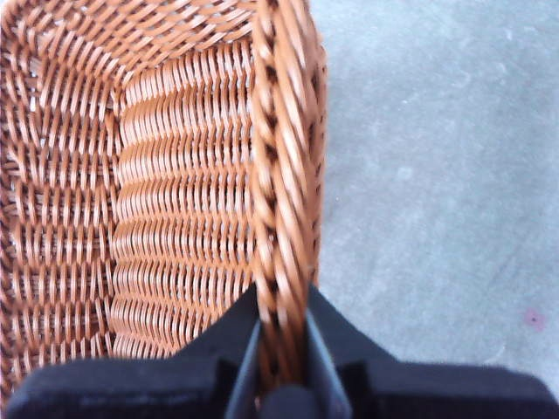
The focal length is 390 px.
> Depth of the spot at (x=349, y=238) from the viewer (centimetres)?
29.5 centimetres
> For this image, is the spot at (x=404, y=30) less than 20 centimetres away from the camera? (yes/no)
no
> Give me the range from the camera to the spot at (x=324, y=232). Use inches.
11.9 inches
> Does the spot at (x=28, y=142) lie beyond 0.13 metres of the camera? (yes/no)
yes
